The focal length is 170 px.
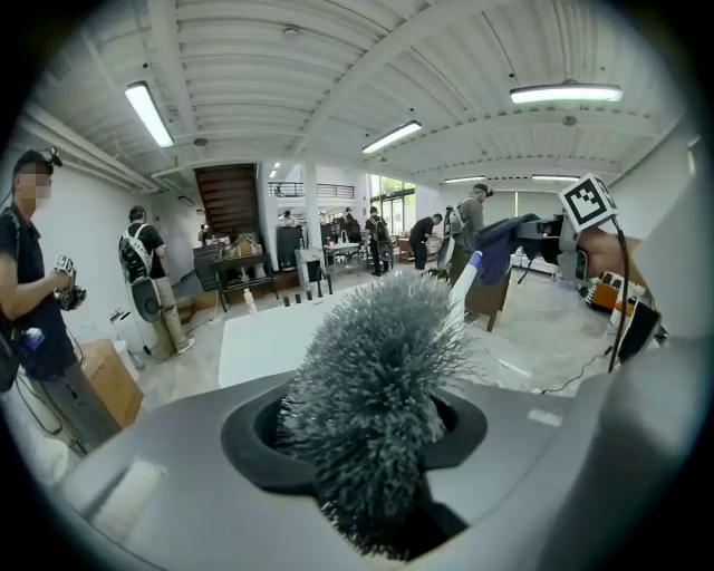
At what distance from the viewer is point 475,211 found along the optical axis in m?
1.42

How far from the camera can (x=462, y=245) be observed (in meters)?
1.53

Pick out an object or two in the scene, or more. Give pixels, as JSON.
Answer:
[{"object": "bristly toilet brush", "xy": [379, 390]}]

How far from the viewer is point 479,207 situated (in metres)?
1.42

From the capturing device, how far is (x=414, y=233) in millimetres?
2927
